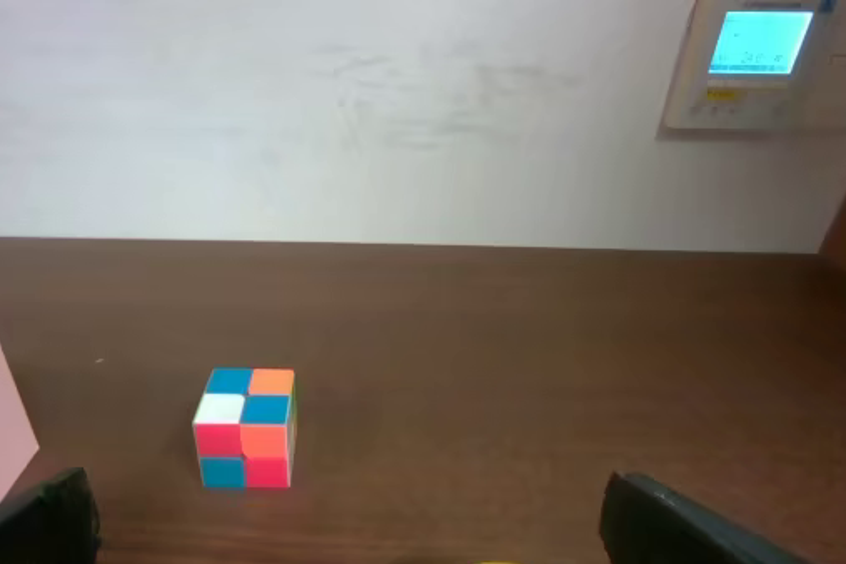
breadth of the cube seen at (247, 409)	0.05 metres
